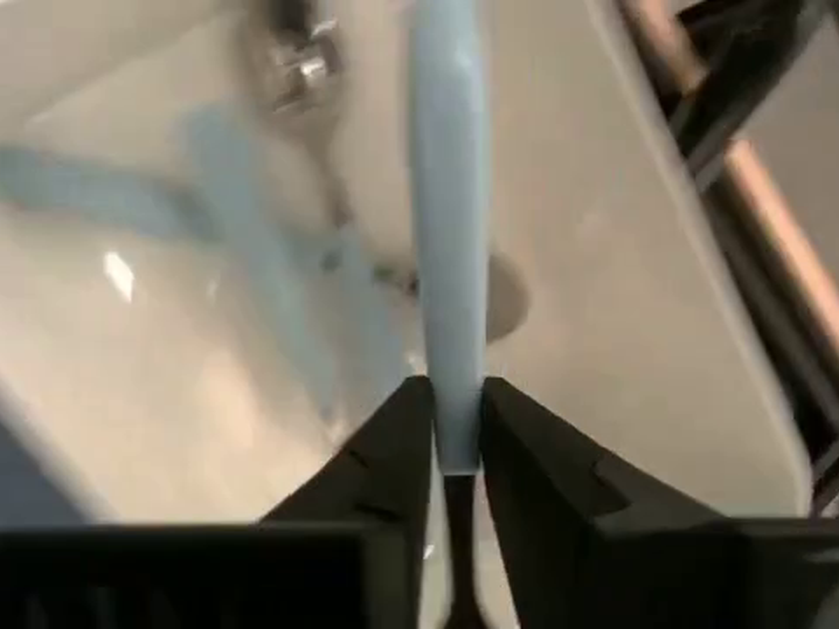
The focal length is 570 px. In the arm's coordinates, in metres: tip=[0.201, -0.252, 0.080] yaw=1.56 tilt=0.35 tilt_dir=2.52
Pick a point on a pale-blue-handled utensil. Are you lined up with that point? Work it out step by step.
Pale-blue-handled utensil: pixel (448, 245)
Spot straight below the gripper: (399, 355)
Gap right in the image ≈ -0.010 m (measured parallel to the ground, though from here the point appears right of the landing spot)
Gap up in the image ≈ 0.030 m
Image right, in the arm's axes = (cos(yaw), sin(yaw)) = (cos(1.56), sin(1.56)) = (0.011, 1.000)
Image up, in the arm's axes = (-sin(yaw), cos(yaw)) = (-1.000, 0.011)
Move = gap right × image right + gap up × image up = -0.010 × (0.011, 1.000) + 0.030 × (-1.000, 0.011) = (-0.030, -0.010) m
Target = tip + move = (0.201, -0.252) + (-0.030, -0.010) = (0.171, -0.262) m
Length of the move = √((-0.030)² + (-0.010)²) = 0.032 m
Lined up (within 0.02 m)? 0.032 ≥ 0.02, so no
